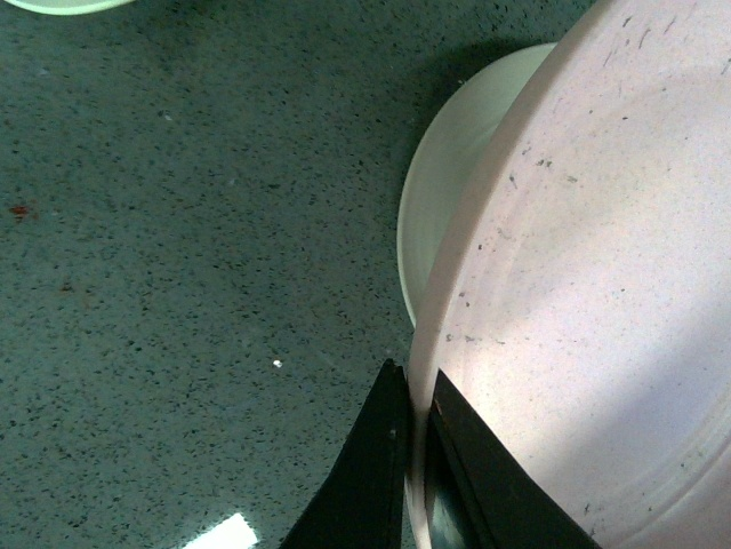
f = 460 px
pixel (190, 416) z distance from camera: 9.5 in
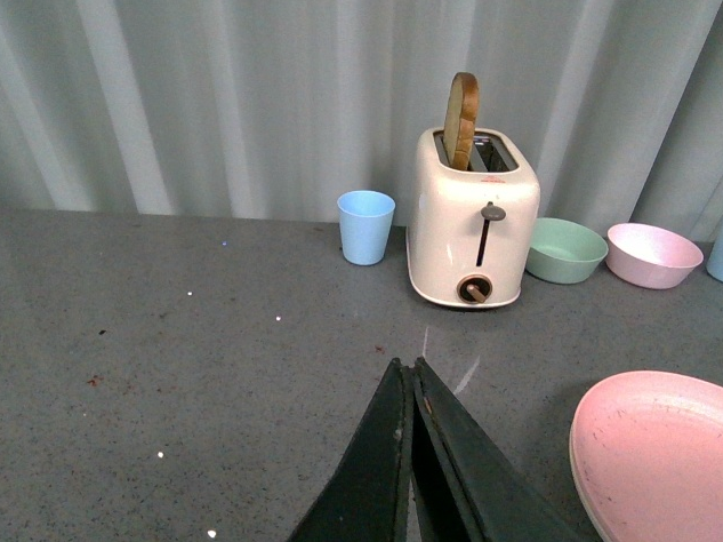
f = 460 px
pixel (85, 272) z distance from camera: 23.5 in
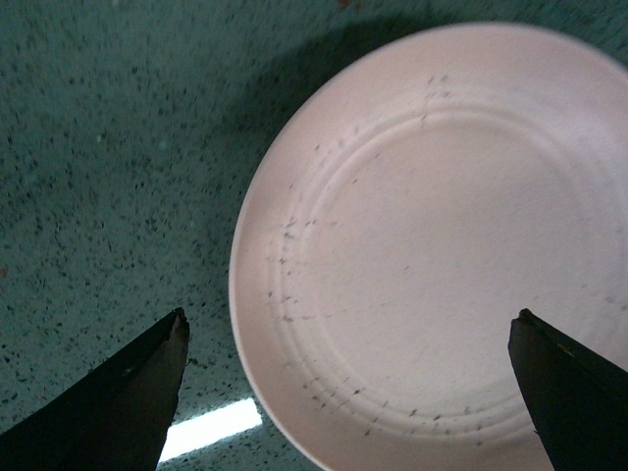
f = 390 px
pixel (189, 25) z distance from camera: 7.1 in
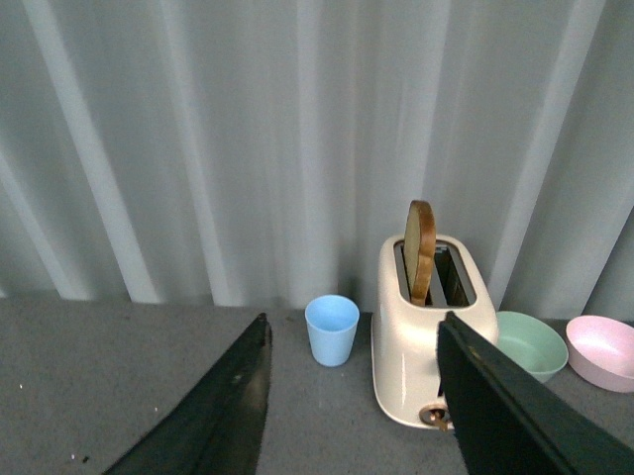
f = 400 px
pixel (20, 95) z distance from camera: 21.5 in
